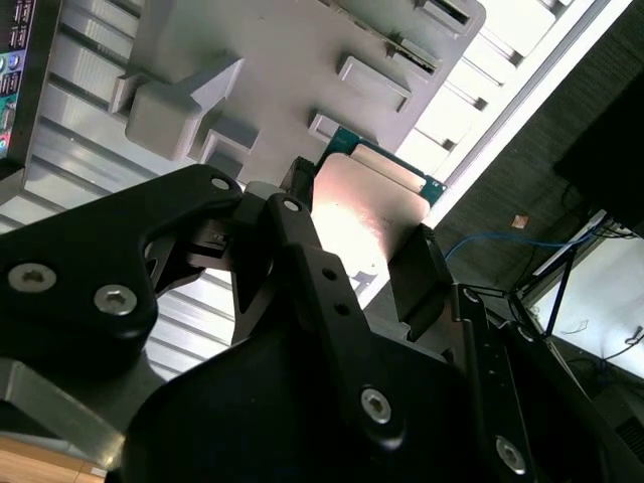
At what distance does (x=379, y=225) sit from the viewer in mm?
151

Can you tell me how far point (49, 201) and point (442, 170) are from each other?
0.36 metres

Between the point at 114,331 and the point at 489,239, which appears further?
the point at 489,239

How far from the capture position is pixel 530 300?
1322mm

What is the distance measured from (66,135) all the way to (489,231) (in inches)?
50.55

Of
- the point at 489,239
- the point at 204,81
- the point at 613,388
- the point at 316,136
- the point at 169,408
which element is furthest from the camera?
the point at 613,388

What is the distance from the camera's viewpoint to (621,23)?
1.01 metres

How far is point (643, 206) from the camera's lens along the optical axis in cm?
92.5

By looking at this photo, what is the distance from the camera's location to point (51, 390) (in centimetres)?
5.8

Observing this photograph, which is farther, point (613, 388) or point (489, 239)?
point (613, 388)

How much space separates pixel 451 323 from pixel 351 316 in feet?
0.14

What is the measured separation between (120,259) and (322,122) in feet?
0.85

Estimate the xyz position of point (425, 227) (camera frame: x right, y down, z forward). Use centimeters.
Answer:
(3.9, -0.4, 15.1)

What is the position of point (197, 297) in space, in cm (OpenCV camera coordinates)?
(-13.3, 6.3, 42.8)

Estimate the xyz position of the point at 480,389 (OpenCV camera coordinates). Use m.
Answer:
(0.032, 0.030, 0.079)

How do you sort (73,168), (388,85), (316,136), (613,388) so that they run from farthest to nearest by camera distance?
(613,388) > (73,168) > (316,136) > (388,85)

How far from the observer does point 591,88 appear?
3.585 ft

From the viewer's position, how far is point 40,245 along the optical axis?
6.7 cm

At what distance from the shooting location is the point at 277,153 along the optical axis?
0.34m

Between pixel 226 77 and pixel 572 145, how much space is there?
122.9 centimetres

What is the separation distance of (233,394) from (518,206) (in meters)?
1.40

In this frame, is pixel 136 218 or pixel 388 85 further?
pixel 388 85

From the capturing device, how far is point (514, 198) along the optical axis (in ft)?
4.20
